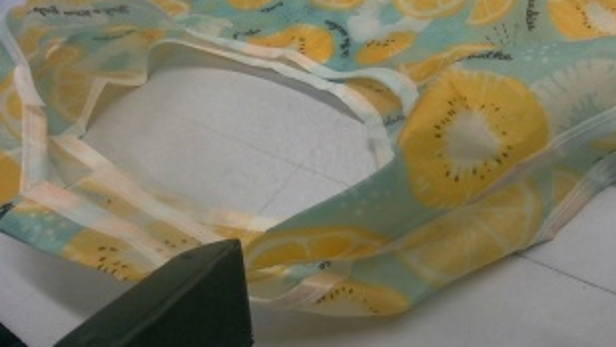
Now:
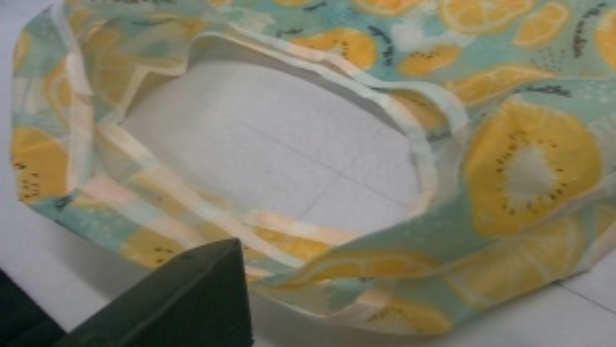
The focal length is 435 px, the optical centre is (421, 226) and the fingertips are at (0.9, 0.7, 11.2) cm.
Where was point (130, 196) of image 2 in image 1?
[76, 199]
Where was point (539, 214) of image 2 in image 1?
[486, 180]
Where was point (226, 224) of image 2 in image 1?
[180, 223]
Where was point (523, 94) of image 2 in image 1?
[463, 62]
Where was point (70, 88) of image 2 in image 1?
[20, 101]
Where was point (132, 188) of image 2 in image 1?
[79, 192]
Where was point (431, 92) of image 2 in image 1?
[385, 77]
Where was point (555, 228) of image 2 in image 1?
[510, 197]
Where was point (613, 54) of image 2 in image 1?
[565, 24]
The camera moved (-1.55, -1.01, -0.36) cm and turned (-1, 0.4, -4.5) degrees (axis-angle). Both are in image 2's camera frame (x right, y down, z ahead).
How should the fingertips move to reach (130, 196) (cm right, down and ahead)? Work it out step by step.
Same point in image 1: (76, 199)
Lens distortion: small
With the camera's turn undone = (76, 199) rotated by (1, -0.4, 4.5) degrees = (74, 164)
Shift in x = 74 − 130 = -56 px
Pixels from centre = 74 − 421 = -347 px
Depth = (focal length × move right − pixels from centre × move ahead) / shift = (435 × (-1.55) − (-347) × (-0.36)) / (-56) = (-674.25 − 124.92) / (-56) = -799.17 / (-56) = 14.3 cm
Right of the camera = (x − centre x) × depth / focal length = (130 − 421) × 14.3 / 435 = -9.6 cm
Down from the camera = (y − centre y) × depth / focal length = (196 − 226) × 14.3 / 435 = -1.0 cm
From the fingertips = (right, down, depth) − fingertips = (-9.6, -1.0, 14.3) − (0.9, 0.7, 11.2) = (-10.5, -1.7, 3.1) cm
Between the fingers? no
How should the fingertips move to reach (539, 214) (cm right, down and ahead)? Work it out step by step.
Same point in image 1: (486, 180)
Lens distortion: small
With the camera's turn undone = (486, 180) rotated by (1, -0.4, 4.5) degrees = (487, 178)
Shift in x = 487 − 539 = -52 px
Pixels from centre = 487 − 421 = 66 px
Depth = (focal length × move right − pixels from centre × move ahead) / shift = (435 × (-1.55) − 66 × (-0.36)) / (-52) = (-674.25 − (-23.76)) / (-52) = -650.49 / (-52) = 12.5 cm
Right of the camera = (x − centre x) × depth / focal length = (539 − 421) × 12.5 / 435 = 3.4 cm
Down from the camera = (y − centre y) × depth / focal length = (214 − 226) × 12.5 / 435 = -0.3 cm
From the fingertips = (right, down, depth) − fingertips = (3.4, -0.3, 12.5) − (0.9, 0.7, 11.2) = (2.5, -1.0, 1.3) cm
Between the fingers? no
